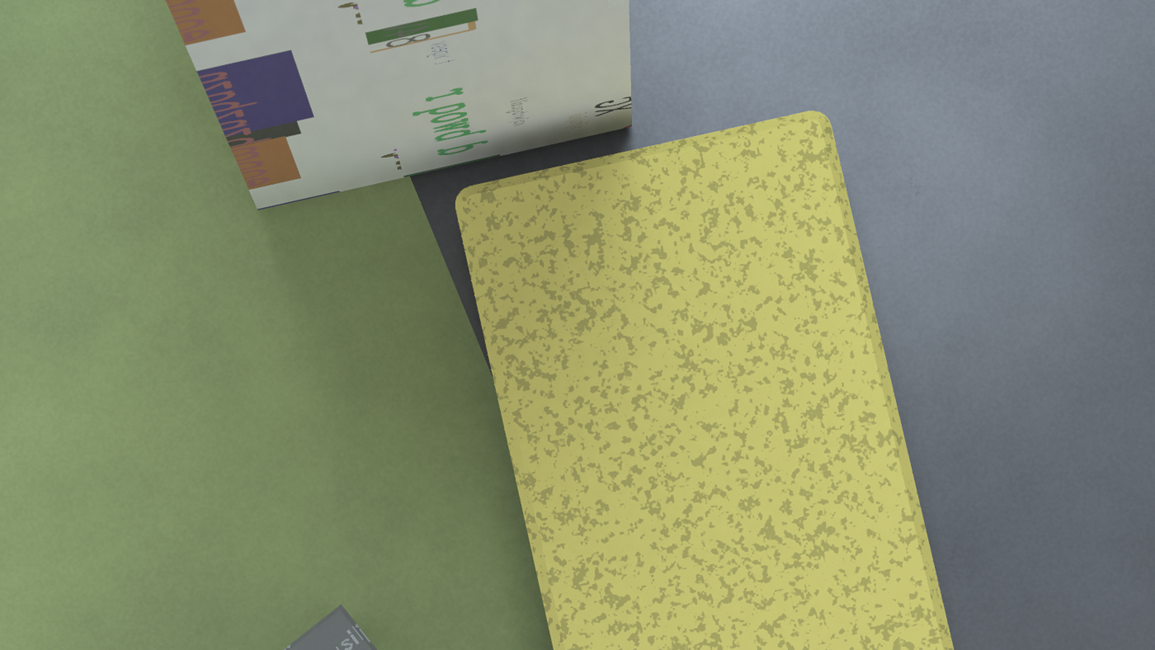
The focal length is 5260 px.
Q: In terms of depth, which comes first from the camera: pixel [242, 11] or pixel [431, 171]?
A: Pixel [242, 11]
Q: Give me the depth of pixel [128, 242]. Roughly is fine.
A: 97 centimetres
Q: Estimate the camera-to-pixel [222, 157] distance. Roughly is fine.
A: 98 centimetres
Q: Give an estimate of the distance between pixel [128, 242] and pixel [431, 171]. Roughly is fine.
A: 6 centimetres
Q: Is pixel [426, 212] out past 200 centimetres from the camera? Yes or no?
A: No
